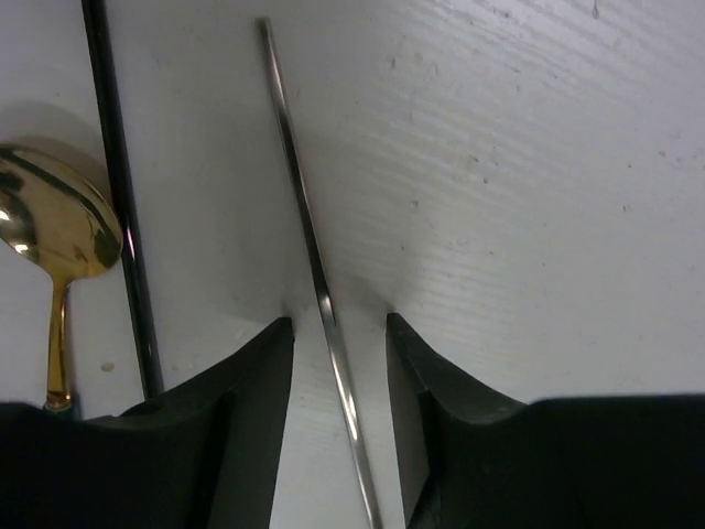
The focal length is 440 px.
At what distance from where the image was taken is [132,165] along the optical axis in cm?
12.0

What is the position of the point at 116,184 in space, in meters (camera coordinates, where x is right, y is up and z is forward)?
(-0.067, 0.023, 0.122)

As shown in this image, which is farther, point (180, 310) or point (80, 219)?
point (180, 310)

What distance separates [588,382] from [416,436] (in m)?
0.126

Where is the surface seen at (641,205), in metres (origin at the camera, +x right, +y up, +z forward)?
(0.087, 0.019, 0.130)

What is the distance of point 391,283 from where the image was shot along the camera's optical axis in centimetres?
14.3

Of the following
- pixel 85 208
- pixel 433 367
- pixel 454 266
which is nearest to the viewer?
pixel 433 367

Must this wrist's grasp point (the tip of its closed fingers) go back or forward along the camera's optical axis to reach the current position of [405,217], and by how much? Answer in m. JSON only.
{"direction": "back", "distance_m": 0.018}

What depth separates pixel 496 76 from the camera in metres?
0.110

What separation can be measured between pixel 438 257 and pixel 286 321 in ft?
0.171

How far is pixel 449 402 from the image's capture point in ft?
0.244

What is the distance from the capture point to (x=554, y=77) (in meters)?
0.111

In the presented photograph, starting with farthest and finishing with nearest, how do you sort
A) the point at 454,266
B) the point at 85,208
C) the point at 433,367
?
the point at 454,266 → the point at 85,208 → the point at 433,367

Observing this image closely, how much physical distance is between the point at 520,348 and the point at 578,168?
0.069m

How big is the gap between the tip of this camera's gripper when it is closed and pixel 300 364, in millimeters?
25

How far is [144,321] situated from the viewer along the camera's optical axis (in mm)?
148

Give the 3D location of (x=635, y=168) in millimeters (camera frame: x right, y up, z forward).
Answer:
(81, 29, 124)

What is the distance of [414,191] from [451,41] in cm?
4.0

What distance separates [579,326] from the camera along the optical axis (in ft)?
0.508

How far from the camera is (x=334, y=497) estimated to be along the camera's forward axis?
20.9 centimetres

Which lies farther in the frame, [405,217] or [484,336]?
[484,336]

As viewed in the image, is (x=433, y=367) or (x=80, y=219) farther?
(x=80, y=219)

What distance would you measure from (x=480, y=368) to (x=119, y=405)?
0.466 ft

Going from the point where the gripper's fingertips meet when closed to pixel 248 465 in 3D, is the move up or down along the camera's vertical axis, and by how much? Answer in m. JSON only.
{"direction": "down", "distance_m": 0.020}

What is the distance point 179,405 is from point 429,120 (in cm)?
9.0

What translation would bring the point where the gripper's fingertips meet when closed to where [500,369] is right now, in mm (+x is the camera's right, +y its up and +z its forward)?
(61, -20, 16)

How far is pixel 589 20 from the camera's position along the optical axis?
10.4 centimetres
